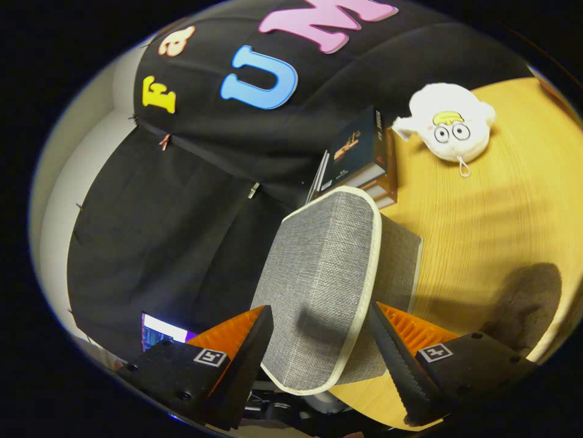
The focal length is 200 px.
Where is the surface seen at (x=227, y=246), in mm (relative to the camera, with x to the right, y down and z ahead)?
(-361, 167, 1065)

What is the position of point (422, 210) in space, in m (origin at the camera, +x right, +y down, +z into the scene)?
(0.221, -0.019, 0.287)

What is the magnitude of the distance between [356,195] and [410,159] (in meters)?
0.284

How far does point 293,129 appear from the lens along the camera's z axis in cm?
75.5

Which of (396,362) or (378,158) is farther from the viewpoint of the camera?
(378,158)

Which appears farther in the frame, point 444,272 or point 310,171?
point 310,171

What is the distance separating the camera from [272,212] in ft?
3.871

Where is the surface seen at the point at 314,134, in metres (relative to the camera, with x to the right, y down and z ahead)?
(0.084, -0.395, 0.746)

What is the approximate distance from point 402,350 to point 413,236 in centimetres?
22.3

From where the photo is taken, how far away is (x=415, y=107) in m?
0.251

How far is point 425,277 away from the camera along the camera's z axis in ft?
0.747

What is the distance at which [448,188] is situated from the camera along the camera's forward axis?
248 millimetres

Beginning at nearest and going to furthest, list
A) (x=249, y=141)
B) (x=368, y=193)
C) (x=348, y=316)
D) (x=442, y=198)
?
(x=348, y=316), (x=442, y=198), (x=368, y=193), (x=249, y=141)

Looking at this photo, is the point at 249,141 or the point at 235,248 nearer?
the point at 249,141

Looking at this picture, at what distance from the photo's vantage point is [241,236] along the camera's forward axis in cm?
110.0

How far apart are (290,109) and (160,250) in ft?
3.381

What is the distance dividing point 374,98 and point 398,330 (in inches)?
27.29

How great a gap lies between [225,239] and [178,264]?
0.319 metres

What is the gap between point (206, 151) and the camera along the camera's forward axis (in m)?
1.043

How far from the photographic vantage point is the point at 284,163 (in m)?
0.979

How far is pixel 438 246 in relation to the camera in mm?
231

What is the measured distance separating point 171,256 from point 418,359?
1.169m

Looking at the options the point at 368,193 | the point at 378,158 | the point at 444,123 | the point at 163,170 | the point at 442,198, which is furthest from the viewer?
the point at 163,170
